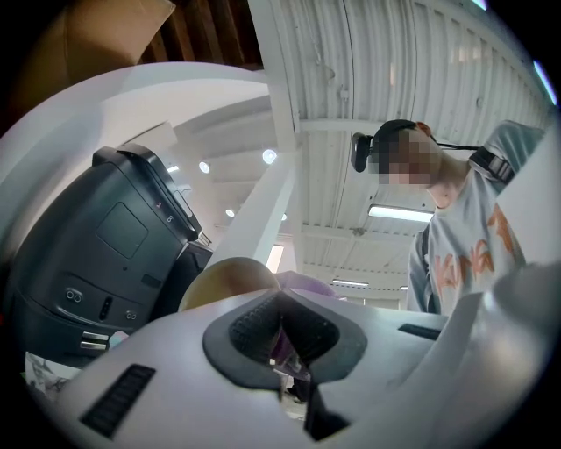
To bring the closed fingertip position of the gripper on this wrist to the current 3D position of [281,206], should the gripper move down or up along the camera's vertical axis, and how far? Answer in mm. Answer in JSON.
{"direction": "up", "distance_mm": 186}

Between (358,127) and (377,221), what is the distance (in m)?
1.700

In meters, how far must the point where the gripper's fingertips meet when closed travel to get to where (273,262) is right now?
6.261

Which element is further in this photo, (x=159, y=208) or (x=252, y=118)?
(x=252, y=118)

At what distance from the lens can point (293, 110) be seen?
44.04 inches

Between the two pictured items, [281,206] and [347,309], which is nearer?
[347,309]

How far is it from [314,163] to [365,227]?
161.4cm

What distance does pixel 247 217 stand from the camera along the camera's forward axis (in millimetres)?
800

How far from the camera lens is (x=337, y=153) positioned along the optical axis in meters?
1.518

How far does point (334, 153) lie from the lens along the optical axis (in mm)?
1543

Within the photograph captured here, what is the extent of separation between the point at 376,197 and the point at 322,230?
1163mm

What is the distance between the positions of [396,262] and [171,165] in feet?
27.587

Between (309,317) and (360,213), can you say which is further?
(360,213)

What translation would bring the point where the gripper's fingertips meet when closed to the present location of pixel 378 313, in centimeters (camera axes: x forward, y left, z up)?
(-5.5, -4.7, 0.4)

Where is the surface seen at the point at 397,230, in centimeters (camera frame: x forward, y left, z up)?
(210.7, -234.0, -11.7)

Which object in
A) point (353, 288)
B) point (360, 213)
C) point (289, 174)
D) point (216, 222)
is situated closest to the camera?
point (289, 174)

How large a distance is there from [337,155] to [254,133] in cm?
225.8

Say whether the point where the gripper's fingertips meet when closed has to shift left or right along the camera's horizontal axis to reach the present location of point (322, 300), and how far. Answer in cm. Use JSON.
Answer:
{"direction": "right", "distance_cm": 2.1}

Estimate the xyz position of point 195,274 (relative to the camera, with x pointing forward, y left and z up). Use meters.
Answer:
(0.705, 0.506, -0.304)

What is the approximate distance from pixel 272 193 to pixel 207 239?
6927 millimetres

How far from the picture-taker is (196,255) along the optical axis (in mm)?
779

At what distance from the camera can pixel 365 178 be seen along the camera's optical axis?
1637mm

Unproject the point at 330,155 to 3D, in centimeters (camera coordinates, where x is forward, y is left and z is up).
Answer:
(158.1, -67.7, 91.1)

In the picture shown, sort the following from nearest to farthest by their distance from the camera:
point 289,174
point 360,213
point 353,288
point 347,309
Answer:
point 347,309 < point 289,174 < point 360,213 < point 353,288

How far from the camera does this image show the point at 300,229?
251.3 cm

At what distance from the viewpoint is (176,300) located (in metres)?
0.584

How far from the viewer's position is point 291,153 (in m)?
1.410
